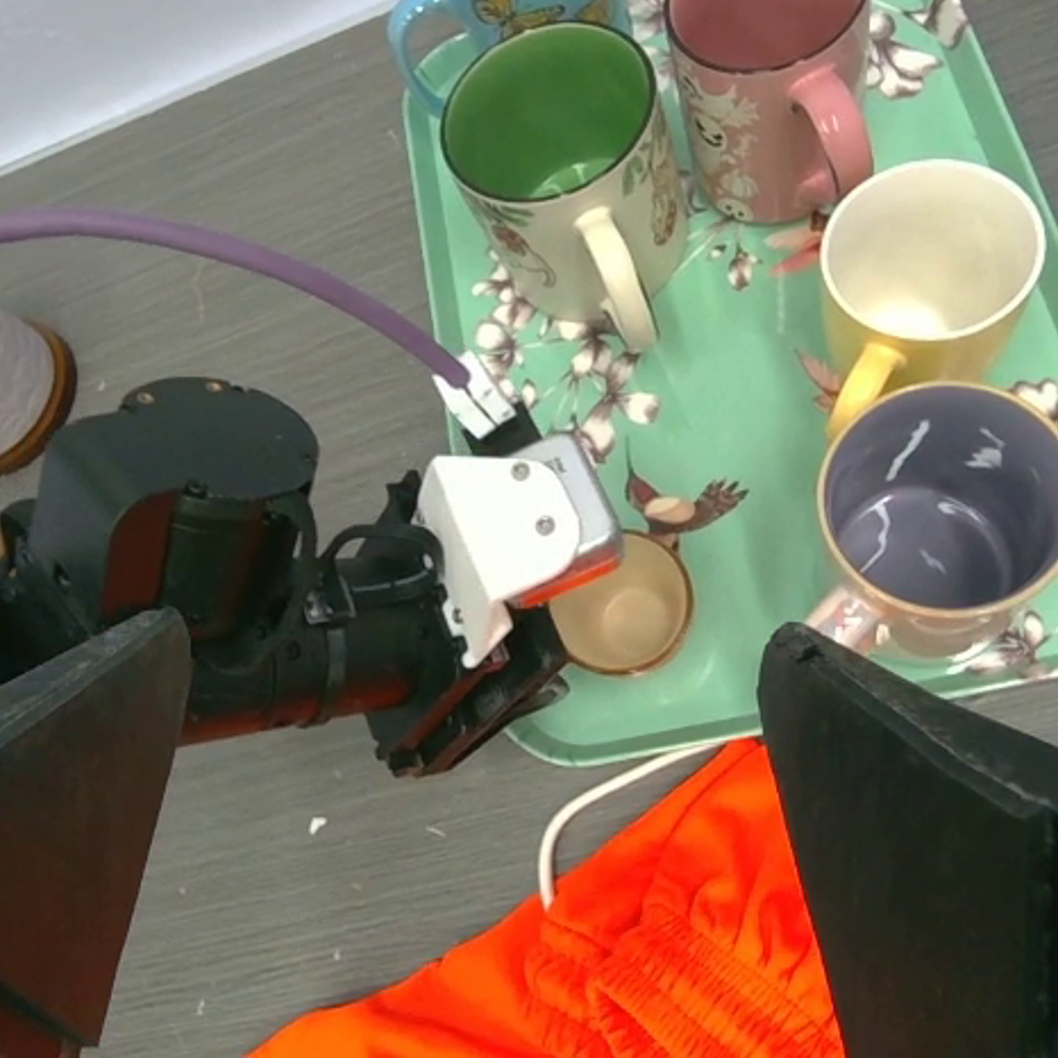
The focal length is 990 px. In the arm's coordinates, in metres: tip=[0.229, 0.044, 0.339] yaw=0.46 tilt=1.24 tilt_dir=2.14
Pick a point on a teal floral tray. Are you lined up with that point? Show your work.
Teal floral tray: at (695, 416)
Where the gripper would land if it went straight down: (704, 800)
Offset right in the image ≈ 0.010 m
Offset up in the image ≈ 0.188 m
Image right, in the arm's axes = (cos(yaw), sin(yaw)) = (cos(0.46), sin(0.46)) = (0.896, 0.444)
Image up, in the arm's axes = (-sin(yaw), cos(yaw)) = (-0.444, 0.896)
Move = offset right × image right + offset up × image up = 0.010 × (0.896, 0.444) + 0.188 × (-0.444, 0.896) = (-0.075, 0.173) m
Goal = tip + move = (0.229, 0.044) + (-0.075, 0.173) = (0.154, 0.217) m
Length of the move = √((-0.075)² + 0.173²) = 0.189 m
Lined up (within 0.02 m)? 0.189 ≥ 0.02, so no
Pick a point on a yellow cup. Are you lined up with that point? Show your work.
Yellow cup: at (936, 239)
Where the gripper would land if it went straight down: (704, 800)
Offset right in the image ≈ 0.123 m
Offset up in the image ≈ 0.224 m
Image right, in the arm's axes = (cos(yaw), sin(yaw)) = (cos(0.46), sin(0.46)) = (0.896, 0.444)
Image up, in the arm's axes = (-sin(yaw), cos(yaw)) = (-0.444, 0.896)
Move = offset right × image right + offset up × image up = 0.123 × (0.896, 0.444) + 0.224 × (-0.444, 0.896) = (0.011, 0.255) m
Goal = tip + move = (0.229, 0.044) + (0.011, 0.255) = (0.240, 0.299) m
Length of the move = √(0.011² + 0.255²) = 0.255 m
Lined up (within 0.02 m)? 0.255 ≥ 0.02, so no
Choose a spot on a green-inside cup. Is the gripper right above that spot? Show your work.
Green-inside cup: at (550, 105)
Where the gripper would land if it went straight down: (704, 800)
Offset right in the image ≈ -0.041 m
Offset up in the image ≈ 0.333 m
Image right, in the arm's axes = (cos(yaw), sin(yaw)) = (cos(0.46), sin(0.46)) = (0.896, 0.444)
Image up, in the arm's axes = (-sin(yaw), cos(yaw)) = (-0.444, 0.896)
Move = offset right × image right + offset up × image up = -0.041 × (0.896, 0.444) + 0.333 × (-0.444, 0.896) = (-0.185, 0.280) m
Goal = tip + move = (0.229, 0.044) + (-0.185, 0.280) = (0.044, 0.324) m
Length of the move = √((-0.185)² + 0.280²) = 0.336 m
Lined up (within 0.02 m)? 0.336 ≥ 0.02, so no
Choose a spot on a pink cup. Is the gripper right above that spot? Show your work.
Pink cup: at (763, 23)
Where the gripper would land if it went straight down: (704, 800)
Offset right in the image ≈ 0.065 m
Offset up in the image ≈ 0.325 m
Image right, in the arm's axes = (cos(yaw), sin(yaw)) = (cos(0.46), sin(0.46)) = (0.896, 0.444)
Image up, in the arm's axes = (-sin(yaw), cos(yaw)) = (-0.444, 0.896)
Move = offset right × image right + offset up × image up = 0.065 × (0.896, 0.444) + 0.325 × (-0.444, 0.896) = (-0.086, 0.320) m
Goal = tip + move = (0.229, 0.044) + (-0.086, 0.320) = (0.143, 0.364) m
Length of the move = √((-0.086)² + 0.320²) = 0.331 m
Lined up (within 0.02 m)? 0.331 ≥ 0.02, so no
